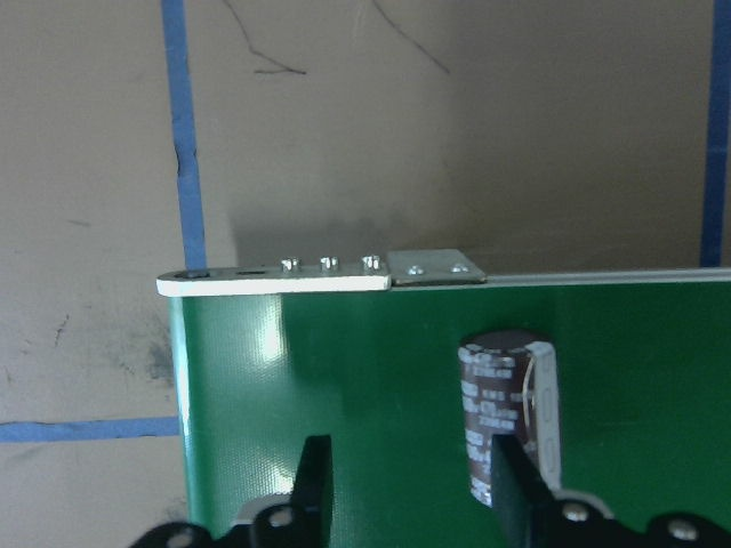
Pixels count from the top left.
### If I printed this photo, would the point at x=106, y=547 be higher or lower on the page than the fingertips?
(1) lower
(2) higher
(1)

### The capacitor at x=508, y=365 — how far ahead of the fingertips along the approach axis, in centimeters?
1.6 centimeters

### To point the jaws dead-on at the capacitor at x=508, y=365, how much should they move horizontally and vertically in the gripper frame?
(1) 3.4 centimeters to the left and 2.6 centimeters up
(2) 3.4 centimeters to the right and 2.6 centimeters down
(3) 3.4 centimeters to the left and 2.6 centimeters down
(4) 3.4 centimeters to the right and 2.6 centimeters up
(4)

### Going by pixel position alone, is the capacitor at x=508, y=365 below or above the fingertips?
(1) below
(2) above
(2)

